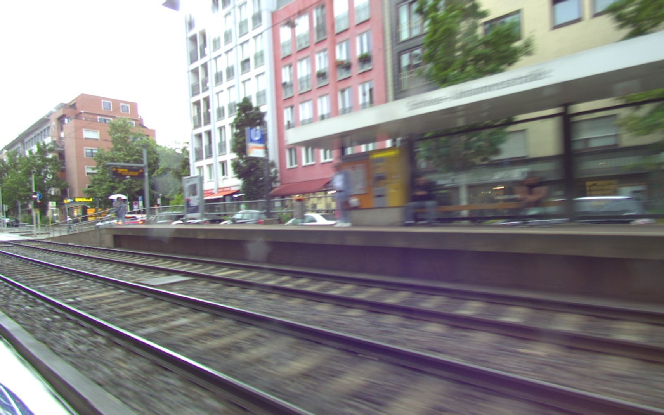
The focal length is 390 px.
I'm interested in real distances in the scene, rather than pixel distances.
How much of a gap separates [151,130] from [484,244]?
6988 centimetres

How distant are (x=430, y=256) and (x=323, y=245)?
3.09m

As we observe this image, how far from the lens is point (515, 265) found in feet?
24.1

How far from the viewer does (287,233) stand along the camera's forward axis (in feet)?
33.9

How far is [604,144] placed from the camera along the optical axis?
1641 centimetres

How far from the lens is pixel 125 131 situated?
5241cm

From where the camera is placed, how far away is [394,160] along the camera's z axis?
411 inches

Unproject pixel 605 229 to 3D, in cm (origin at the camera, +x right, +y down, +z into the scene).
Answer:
(410, 33, 591)

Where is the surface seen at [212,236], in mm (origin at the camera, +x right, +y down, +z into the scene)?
(-3979, 932, 12732)

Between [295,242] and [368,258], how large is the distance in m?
2.54

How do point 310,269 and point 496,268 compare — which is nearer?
point 496,268

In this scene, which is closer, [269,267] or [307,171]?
[269,267]

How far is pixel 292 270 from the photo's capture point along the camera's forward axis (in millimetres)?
9232

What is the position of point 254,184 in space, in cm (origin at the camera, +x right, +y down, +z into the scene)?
(-507, -150, 2534)

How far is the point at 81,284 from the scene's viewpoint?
29.2ft

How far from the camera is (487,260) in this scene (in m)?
7.70

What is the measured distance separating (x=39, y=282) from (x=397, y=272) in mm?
8800

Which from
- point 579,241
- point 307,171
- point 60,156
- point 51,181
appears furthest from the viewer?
point 60,156

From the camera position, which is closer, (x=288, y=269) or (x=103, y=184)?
(x=288, y=269)

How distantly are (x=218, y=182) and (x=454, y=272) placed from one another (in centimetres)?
2857

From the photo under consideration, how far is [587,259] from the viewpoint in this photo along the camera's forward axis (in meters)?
6.64

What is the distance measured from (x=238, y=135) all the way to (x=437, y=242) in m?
20.9

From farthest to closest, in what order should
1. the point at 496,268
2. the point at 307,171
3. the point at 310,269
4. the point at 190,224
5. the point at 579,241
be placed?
1. the point at 307,171
2. the point at 190,224
3. the point at 310,269
4. the point at 496,268
5. the point at 579,241
